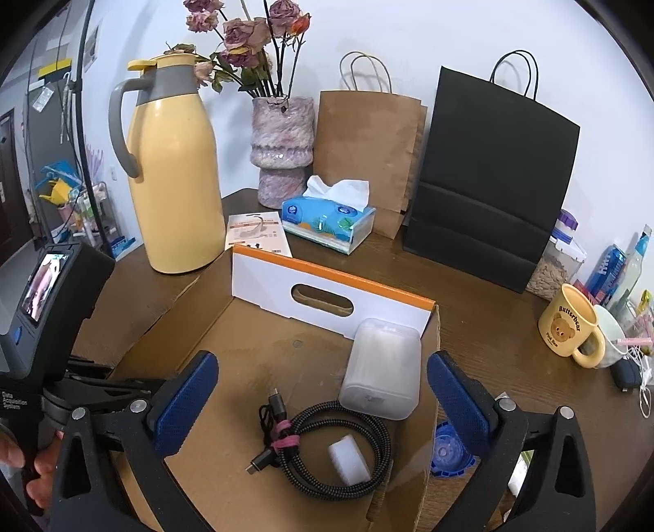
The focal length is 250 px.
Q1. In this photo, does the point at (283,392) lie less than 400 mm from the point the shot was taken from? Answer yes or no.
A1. yes

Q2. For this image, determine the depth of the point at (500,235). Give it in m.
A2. ~0.332 m

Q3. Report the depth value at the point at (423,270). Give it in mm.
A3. ~384 mm

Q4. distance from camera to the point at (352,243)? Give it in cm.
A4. ~38.8 cm

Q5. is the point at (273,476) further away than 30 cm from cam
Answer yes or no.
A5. no

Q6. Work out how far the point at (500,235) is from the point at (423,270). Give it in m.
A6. ~0.149 m

